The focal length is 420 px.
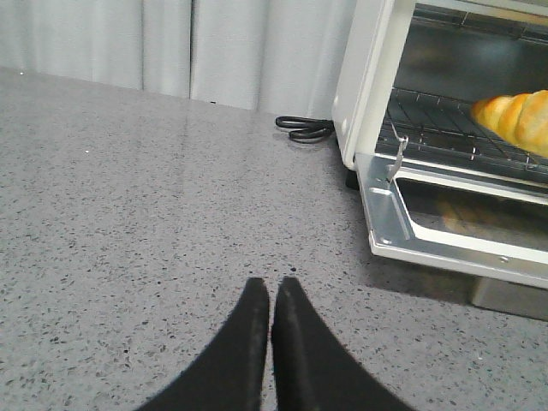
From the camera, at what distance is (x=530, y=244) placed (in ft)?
1.219

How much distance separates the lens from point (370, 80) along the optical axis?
36.9 centimetres

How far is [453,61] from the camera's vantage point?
53.1 cm

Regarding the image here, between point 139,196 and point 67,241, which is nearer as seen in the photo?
point 67,241

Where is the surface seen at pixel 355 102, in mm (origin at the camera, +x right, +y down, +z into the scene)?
(76, -80, 395)

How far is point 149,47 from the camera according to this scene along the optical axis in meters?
0.624

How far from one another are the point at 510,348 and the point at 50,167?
36.5cm

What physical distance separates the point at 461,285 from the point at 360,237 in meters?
0.080

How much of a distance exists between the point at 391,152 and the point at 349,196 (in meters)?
0.058

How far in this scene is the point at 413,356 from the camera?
22.8 centimetres

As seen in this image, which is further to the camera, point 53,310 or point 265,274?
point 265,274

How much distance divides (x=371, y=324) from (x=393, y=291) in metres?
0.041

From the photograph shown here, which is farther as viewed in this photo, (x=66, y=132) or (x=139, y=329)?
(x=66, y=132)

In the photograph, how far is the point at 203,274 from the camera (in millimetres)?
263

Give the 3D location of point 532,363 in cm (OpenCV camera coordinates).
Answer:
(14.4, 9.8, 23.8)

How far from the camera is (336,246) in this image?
1.052 ft

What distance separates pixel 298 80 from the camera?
2.110ft

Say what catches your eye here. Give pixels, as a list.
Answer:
- black cord (304, 128)
